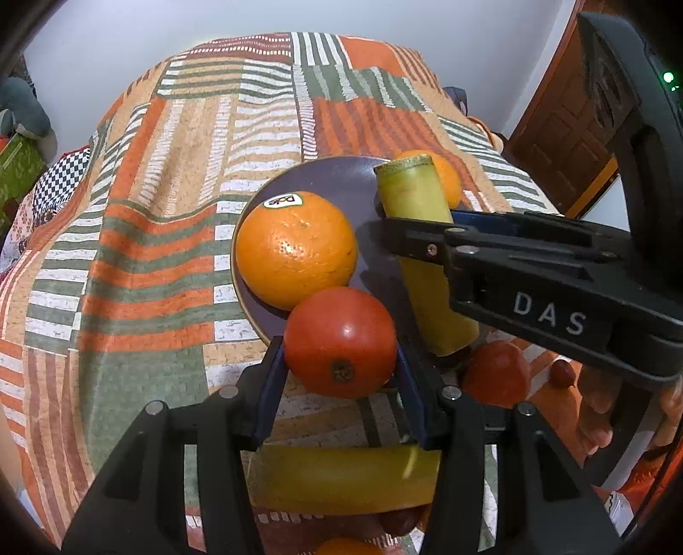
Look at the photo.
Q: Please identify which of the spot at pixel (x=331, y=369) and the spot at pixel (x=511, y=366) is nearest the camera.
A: the spot at pixel (x=331, y=369)
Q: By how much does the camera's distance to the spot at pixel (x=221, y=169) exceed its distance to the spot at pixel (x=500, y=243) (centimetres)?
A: roughly 14.5 cm
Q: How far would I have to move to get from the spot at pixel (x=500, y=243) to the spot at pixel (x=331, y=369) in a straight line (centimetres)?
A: roughly 7.2 cm
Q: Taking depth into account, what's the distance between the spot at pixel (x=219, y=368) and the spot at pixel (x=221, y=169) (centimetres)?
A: roughly 17.9 cm
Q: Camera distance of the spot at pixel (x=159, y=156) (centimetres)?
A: roughly 18.6 cm
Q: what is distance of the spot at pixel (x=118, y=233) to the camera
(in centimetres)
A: roughly 13.9 cm
